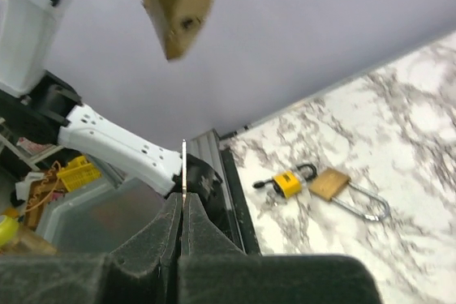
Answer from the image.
Prompt: Please, the length of the padlock at pixel <332, 181>? Measure in m.
Response: 0.122

Prompt: How far off is the padlock at pixel <332, 181> from whoever took this picture? Measure in m.
Response: 0.535

